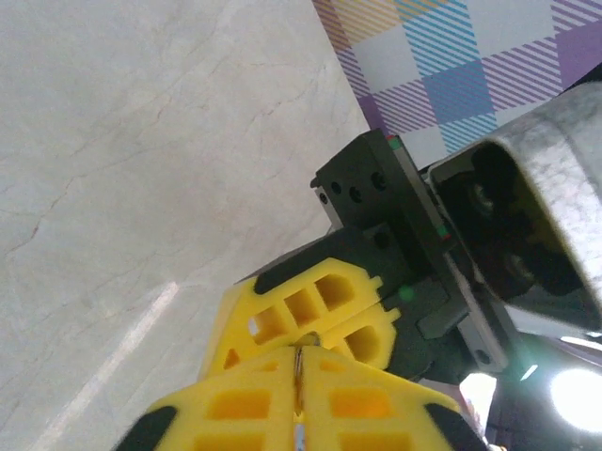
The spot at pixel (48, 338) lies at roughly 0.256 metres from the camera.
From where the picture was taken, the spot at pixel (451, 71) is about 0.558 metres away.
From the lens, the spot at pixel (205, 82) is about 0.365 metres away.
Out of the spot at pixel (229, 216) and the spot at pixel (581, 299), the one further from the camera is the spot at pixel (229, 216).
